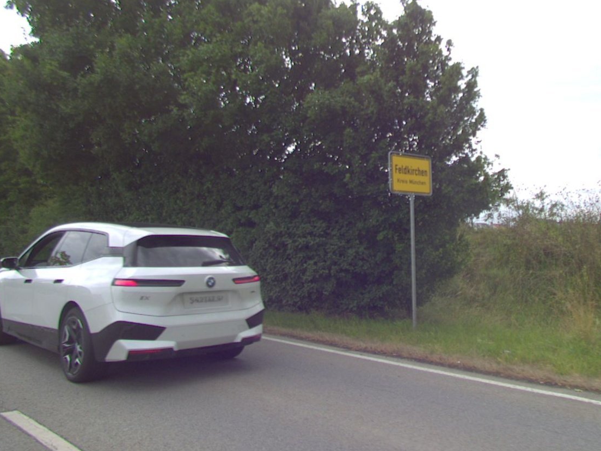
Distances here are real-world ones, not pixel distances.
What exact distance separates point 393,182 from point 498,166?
2.74 metres

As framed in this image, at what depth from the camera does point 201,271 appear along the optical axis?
4735 mm

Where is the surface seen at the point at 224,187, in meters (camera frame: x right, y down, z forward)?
(-1.64, -0.82, 12.34)

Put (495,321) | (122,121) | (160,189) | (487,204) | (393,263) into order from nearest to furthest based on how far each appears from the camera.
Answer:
(487,204), (393,263), (495,321), (122,121), (160,189)

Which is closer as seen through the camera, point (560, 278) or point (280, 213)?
point (280, 213)

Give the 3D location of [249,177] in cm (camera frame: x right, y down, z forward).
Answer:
(-106, -100, 1194)

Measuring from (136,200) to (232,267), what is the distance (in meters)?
10.7

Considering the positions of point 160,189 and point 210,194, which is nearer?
point 210,194

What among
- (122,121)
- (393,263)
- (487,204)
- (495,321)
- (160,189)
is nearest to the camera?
(487,204)

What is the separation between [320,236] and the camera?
10.8 m

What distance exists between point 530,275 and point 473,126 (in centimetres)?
587

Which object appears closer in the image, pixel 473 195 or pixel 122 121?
pixel 473 195

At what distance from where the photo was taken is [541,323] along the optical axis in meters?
10.3

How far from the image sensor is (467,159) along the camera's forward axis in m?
9.91

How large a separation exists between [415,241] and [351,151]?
2088 millimetres

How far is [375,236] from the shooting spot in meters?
10.7

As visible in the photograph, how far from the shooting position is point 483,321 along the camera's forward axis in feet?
39.5

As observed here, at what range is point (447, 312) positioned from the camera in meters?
12.3

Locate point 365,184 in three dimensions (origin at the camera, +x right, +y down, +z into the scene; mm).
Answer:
(1247, -757, 10279)

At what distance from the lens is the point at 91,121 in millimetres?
13281

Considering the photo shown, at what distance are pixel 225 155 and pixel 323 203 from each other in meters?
2.76

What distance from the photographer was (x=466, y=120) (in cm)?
988

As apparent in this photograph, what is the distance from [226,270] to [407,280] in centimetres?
612
